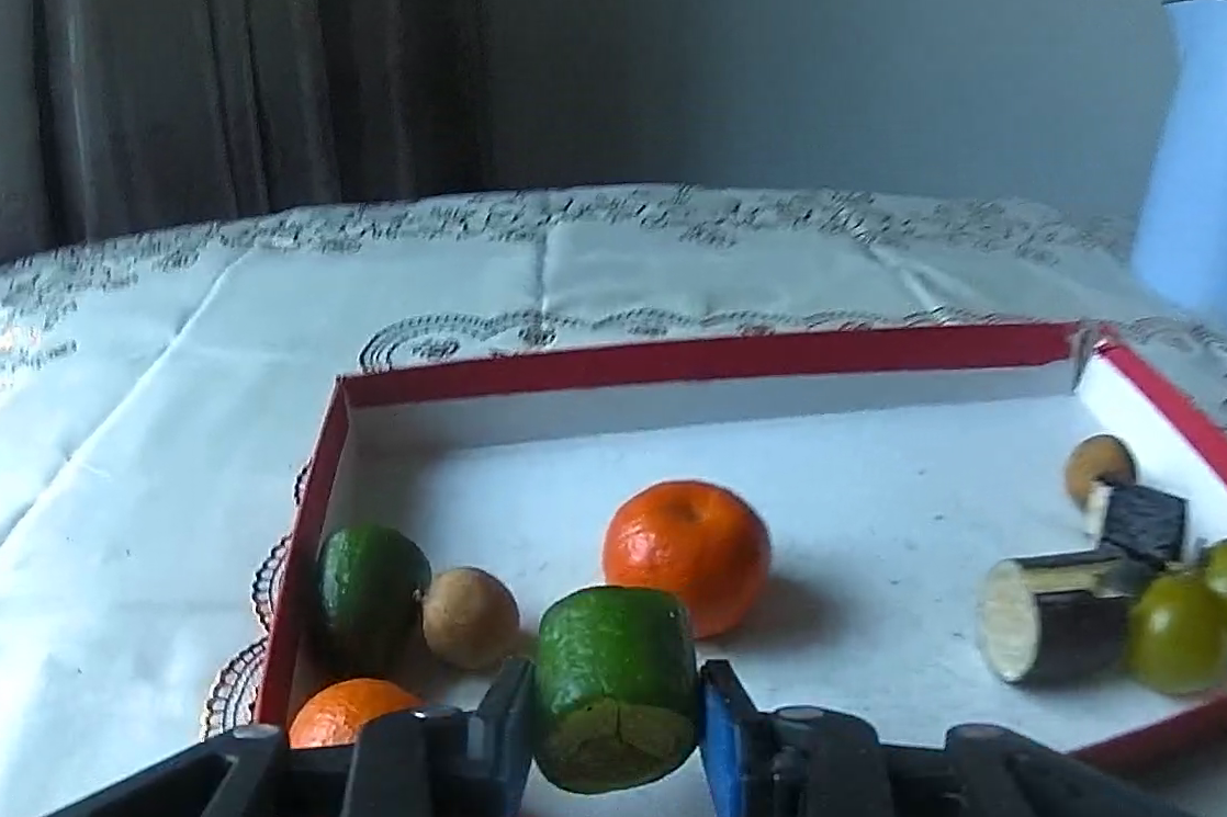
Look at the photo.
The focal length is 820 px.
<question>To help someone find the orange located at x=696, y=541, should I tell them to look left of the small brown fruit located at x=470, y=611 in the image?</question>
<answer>no</answer>
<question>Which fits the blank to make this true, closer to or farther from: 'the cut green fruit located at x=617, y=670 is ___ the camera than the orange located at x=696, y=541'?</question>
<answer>closer to</answer>
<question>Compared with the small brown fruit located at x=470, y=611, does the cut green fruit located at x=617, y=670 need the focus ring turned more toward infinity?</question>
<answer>no</answer>
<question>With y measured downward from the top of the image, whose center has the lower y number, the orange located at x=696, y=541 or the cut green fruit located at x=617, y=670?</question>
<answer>the orange</answer>
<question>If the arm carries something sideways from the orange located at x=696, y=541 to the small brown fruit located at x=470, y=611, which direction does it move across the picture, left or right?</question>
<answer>left</answer>
